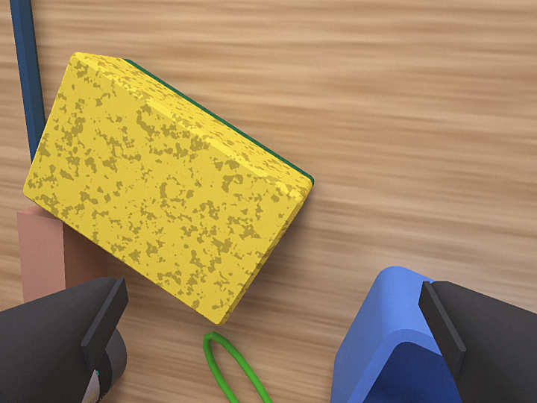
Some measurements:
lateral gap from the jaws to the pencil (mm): left: 120
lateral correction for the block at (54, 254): left
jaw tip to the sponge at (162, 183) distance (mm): 76
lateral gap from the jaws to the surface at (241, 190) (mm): left: 12
